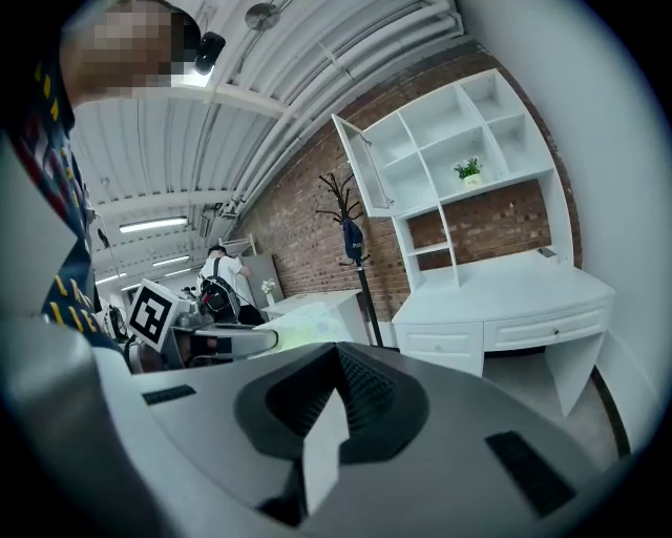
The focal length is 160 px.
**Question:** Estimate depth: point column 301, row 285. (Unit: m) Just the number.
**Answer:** 2.3

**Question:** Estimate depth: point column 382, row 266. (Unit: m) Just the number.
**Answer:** 1.4

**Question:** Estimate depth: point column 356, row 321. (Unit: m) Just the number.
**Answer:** 1.5

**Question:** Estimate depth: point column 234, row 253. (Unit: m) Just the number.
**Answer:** 3.3

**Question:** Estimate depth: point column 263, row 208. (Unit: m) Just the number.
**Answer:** 2.5

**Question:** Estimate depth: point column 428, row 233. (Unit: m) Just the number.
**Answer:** 1.1

